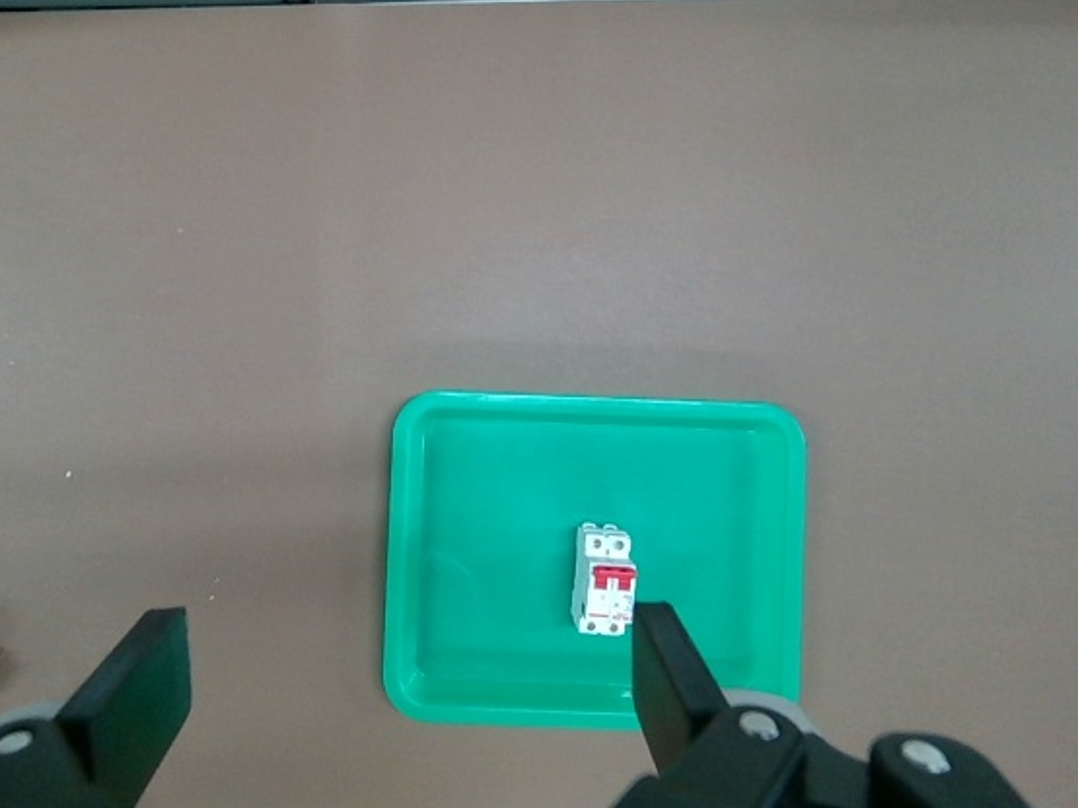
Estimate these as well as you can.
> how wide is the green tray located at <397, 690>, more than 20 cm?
Yep.
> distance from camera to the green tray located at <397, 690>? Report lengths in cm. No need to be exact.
60 cm.
